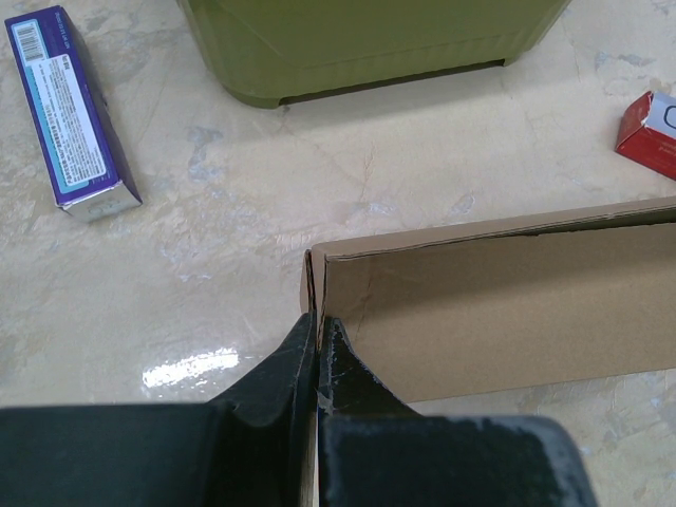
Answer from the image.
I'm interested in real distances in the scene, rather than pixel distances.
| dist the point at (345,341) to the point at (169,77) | 372 mm |
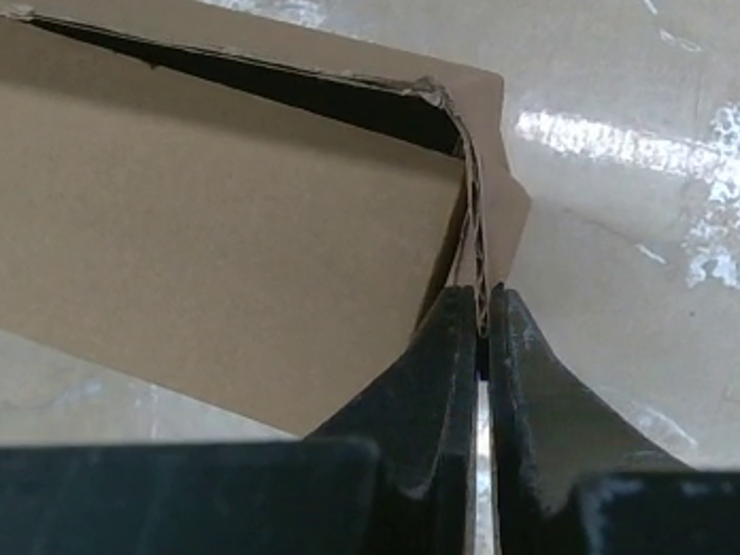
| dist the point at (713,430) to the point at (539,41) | 168 mm |
